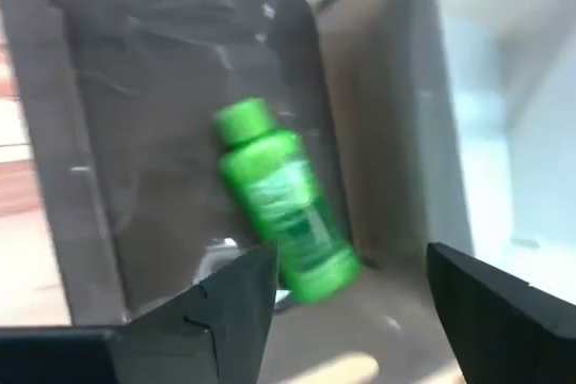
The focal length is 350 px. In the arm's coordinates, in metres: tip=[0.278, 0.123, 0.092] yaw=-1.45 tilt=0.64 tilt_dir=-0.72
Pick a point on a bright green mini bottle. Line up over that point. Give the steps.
Bright green mini bottle: at (287, 230)
Where the gripper would land: (288, 244)
Offset right in the image ~ 0.000 m
Offset up in the image ~ 0.006 m
Image right, in the arm's axes = (cos(yaw), sin(yaw)) = (cos(-1.45), sin(-1.45)) = (0.121, -0.993)
Image up, in the arm's axes = (-sin(yaw), cos(yaw)) = (0.993, 0.121)
Move = offset right * image right + offset up * image up = 0.000 * (0.121, -0.993) + 0.006 * (0.993, 0.121) = (0.006, 0.001) m
Goal = tip + move = (0.278, 0.123) + (0.006, 0.001) = (0.284, 0.124) m
Distance to move = sqrt(0.006**2 + 0.001**2) = 0.006 m
Lined up before the move (within 0.02 m)? 0.006 < 0.02, so yes
